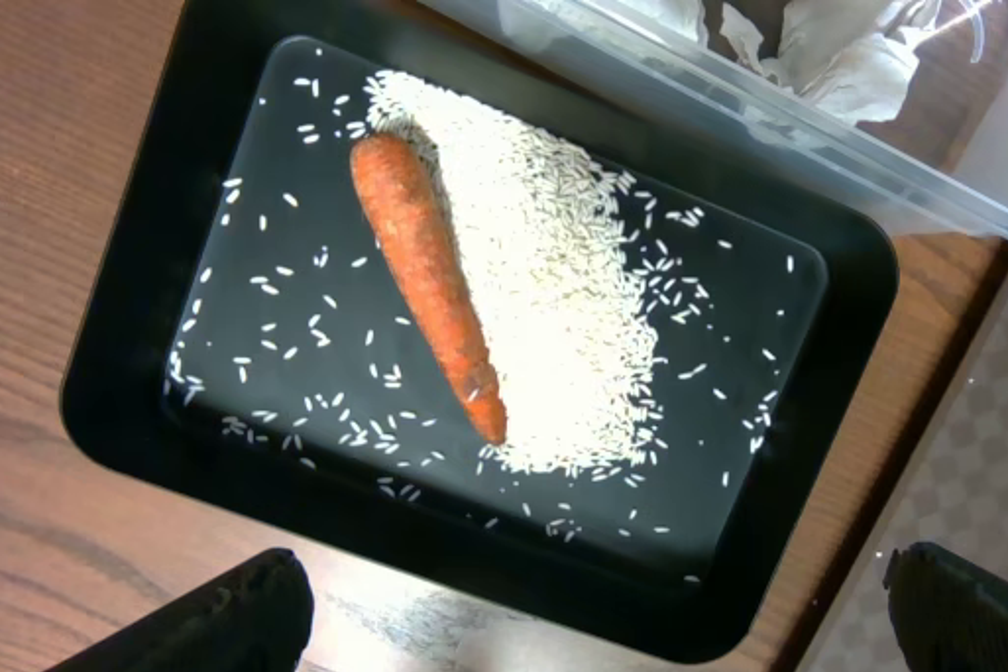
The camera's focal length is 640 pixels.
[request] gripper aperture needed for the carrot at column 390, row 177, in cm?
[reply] 2.4 centimeters
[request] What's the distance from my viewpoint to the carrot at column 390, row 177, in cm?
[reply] 23.5 centimeters
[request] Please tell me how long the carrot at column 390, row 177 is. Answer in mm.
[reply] 129 millimeters
